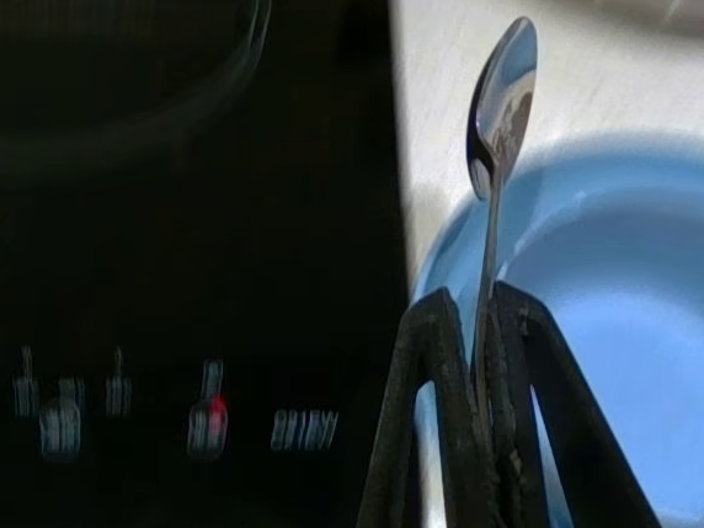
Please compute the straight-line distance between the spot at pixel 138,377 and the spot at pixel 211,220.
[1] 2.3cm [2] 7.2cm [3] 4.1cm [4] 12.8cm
2

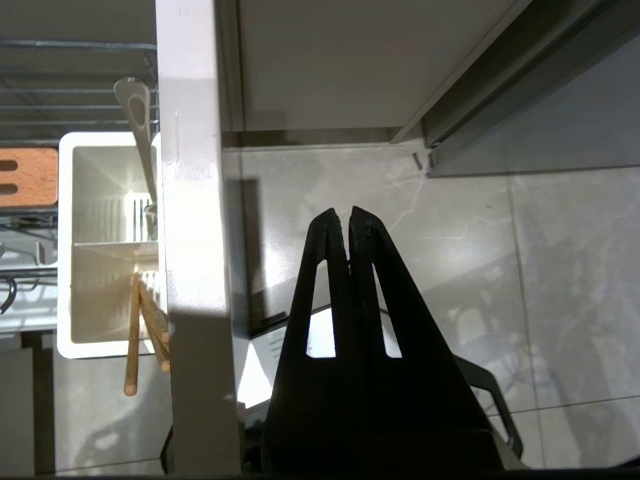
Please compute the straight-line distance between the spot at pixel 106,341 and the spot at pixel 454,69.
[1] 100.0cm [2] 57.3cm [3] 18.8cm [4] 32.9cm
2

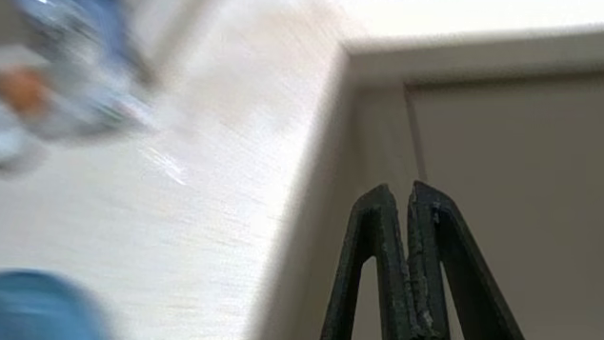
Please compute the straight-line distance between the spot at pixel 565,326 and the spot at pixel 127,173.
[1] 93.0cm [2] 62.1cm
2

